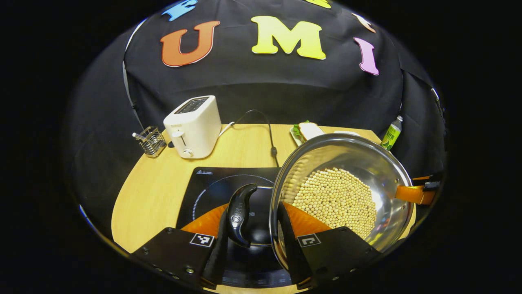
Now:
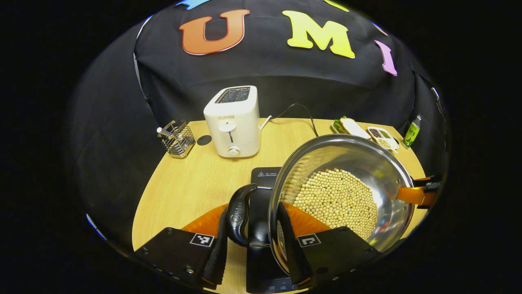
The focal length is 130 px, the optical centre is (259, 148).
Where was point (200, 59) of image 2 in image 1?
[176, 70]
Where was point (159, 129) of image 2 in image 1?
[134, 134]
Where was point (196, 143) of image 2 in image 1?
[167, 146]
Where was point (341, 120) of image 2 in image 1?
[300, 124]
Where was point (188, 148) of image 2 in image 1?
[160, 149]
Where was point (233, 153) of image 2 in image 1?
[186, 155]
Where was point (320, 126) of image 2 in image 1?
[277, 131]
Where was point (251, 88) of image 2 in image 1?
[209, 98]
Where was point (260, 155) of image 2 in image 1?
[215, 157]
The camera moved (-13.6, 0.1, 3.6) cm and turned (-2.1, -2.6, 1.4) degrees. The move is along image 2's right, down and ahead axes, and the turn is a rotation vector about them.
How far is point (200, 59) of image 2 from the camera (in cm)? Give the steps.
Match in image 1: (176, 70)
Lens distortion: too large to triangulate
Estimated depth ≈ 37.1 cm
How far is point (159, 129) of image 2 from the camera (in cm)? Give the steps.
Match in image 1: (134, 134)
Lens distortion: too large to triangulate
Estimated depth ≈ 24.1 cm
